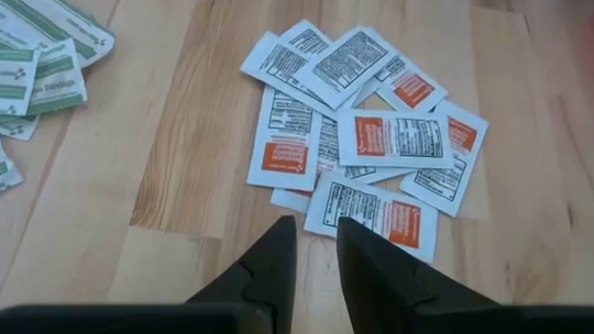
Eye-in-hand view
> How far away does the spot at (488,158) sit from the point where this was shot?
19.9 centimeters
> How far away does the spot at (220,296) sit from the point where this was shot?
6.0 centimeters
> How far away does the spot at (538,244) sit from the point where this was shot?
18.3 centimeters
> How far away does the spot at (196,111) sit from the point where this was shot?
18.7 centimeters
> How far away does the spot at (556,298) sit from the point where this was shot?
17.4 centimeters
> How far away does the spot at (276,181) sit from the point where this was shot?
17.6 centimeters
